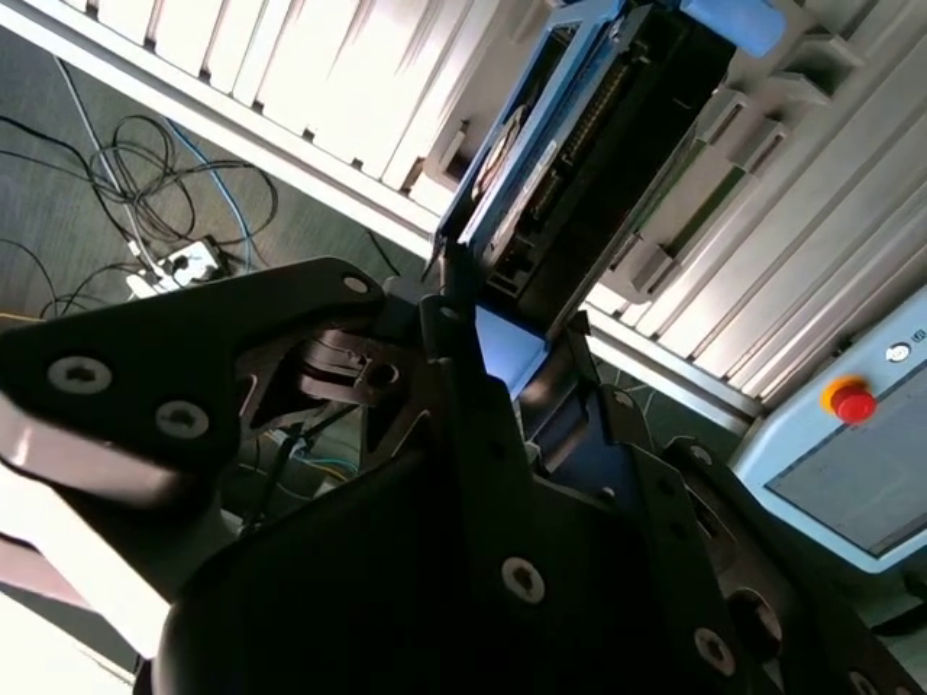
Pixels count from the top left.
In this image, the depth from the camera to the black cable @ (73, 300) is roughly 143.2 cm.
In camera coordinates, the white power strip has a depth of 133.9 cm.
